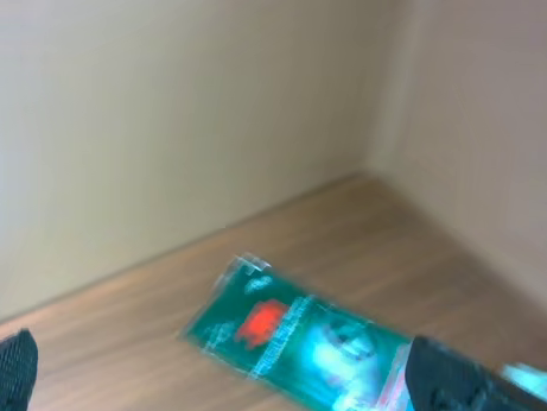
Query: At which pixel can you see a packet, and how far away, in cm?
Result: (303,339), 46.4cm
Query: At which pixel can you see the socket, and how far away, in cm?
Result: Not in this picture.
